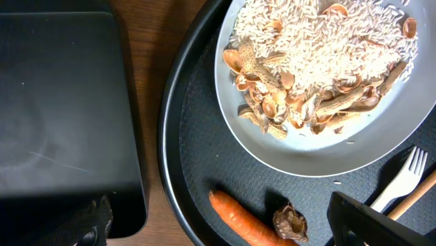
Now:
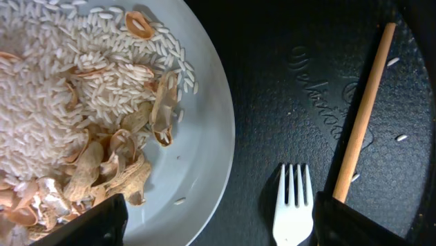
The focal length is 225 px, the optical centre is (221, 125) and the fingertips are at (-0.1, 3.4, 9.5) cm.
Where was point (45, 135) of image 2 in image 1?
[335, 68]
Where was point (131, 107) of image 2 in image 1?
[377, 74]
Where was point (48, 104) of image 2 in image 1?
[351, 52]
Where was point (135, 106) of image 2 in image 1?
[379, 75]
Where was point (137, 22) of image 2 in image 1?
[407, 26]
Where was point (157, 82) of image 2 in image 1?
[395, 67]
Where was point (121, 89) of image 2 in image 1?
[379, 61]
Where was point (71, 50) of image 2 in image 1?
[369, 24]
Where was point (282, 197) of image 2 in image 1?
[408, 164]
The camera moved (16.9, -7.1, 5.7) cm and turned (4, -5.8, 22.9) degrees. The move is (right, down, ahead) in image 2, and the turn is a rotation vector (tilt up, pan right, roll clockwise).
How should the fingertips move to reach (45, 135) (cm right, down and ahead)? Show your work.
Same point in image 1: (335, 68)
Lens distortion: small
With the camera's turn undone = (335, 68) rotated by (-4, 5.8, -22.9) degrees = (332, 36)
Parallax in x = 332 - 45 = 287 px
Pixels from centre = 332 - 221 = 111 px
Depth = (focal length × move right - pixels from centre × move ahead) / parallax = (225 × 16.9 - 111 × 5.7) / 287 = (3802.5 - 632.7) / 287 = 3169.8 / 287 = 11.0 cm
Right of the camera = (x - centre x) × depth / focal length = (45 - 221) × 11.0 / 225 = -8.6 cm
Down from the camera = (y - centre y) × depth / focal length = (135 - 125) × 11.0 / 225 = 0.5 cm
From the fingertips = (right, down, depth) - fingertips = (-8.6, 0.5, 11.0) - (-0.1, 3.4, 9.5) = (-8.5, -2.9, 1.5) cm
Would the fingertips close on that exact spot? no
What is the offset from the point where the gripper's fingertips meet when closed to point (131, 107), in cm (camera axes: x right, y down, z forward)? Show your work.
Same point in image 1: (377, 74)
Lens distortion: small
With the camera's turn undone = (377, 74) rotated by (-4, 5.8, -22.9) degrees = (377, 23)
Parallax in x = 377 - 131 = 246 px
Pixels from centre = 377 - 221 = 156 px
Depth = (focal length × move right - pixels from centre × move ahead) / parallax = (225 × 16.9 - 156 × 5.7) / 246 = (3802.5 - 889.2) / 246 = 2913.3 / 246 = 11.8 cm
Right of the camera = (x - centre x) × depth / focal length = (131 - 221) × 11.8 / 225 = -4.7 cm
Down from the camera = (y - centre y) × depth / focal length = (107 - 125) × 11.8 / 225 = -0.9 cm
From the fingertips = (right, down, depth) - fingertips = (-4.7, -0.9, 11.8) - (-0.1, 3.4, 9.5) = (-4.6, -4.3, 2.3) cm
Would the fingertips close on that exact spot? no
